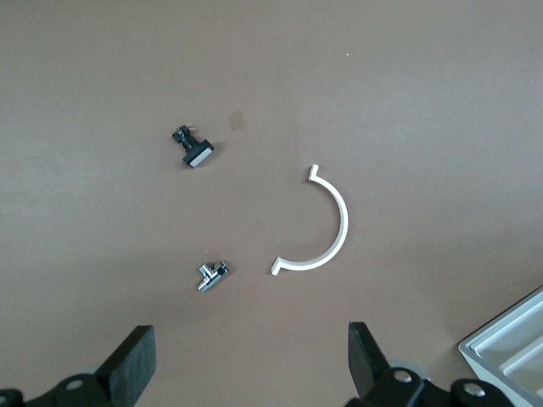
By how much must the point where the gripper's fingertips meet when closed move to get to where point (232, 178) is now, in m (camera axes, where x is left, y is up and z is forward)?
(0.061, 0.111, 0.391)

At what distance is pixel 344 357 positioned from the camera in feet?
1.923

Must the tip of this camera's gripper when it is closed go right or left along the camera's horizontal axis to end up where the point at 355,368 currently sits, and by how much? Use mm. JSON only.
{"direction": "right", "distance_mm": 44}

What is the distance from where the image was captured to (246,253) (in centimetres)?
56.5

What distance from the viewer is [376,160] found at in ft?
1.849

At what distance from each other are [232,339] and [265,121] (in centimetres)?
38.1

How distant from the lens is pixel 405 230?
57.4cm

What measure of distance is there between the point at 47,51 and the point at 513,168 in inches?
31.93

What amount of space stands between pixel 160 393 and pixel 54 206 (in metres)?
0.370

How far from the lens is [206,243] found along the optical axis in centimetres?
56.1

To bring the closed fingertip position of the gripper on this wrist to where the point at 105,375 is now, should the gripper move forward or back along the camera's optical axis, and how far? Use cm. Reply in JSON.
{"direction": "back", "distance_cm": 5.1}

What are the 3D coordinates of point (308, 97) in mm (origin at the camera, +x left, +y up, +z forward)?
(-57, 185, 550)

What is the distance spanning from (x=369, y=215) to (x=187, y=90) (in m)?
0.373

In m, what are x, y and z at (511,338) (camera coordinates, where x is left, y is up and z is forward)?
(-0.411, -0.228, 0.565)

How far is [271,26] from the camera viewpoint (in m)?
0.539

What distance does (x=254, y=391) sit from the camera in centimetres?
58.4

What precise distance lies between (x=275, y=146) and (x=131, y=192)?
0.254 meters

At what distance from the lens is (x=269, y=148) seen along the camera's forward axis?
1.818 feet

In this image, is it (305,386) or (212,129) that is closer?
(212,129)

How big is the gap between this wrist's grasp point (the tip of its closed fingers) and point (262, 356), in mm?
462

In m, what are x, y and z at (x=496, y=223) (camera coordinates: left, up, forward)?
(-0.396, -0.029, 0.580)

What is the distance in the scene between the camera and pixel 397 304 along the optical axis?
583 mm

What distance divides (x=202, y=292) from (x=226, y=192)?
17.6 cm

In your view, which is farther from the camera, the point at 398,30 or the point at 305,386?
the point at 305,386

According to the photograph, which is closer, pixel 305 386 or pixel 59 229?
pixel 59 229
